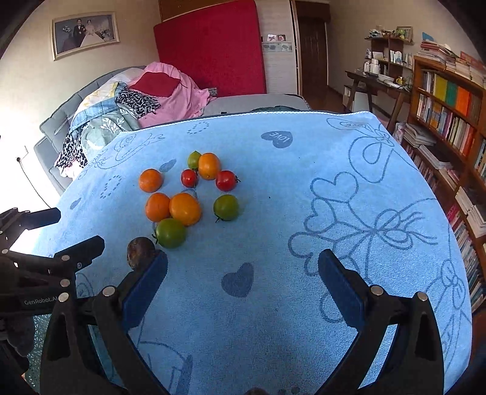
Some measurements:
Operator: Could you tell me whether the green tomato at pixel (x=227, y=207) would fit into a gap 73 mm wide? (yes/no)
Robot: Yes.
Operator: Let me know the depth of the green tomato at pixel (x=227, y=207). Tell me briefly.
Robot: It's 213 mm away.
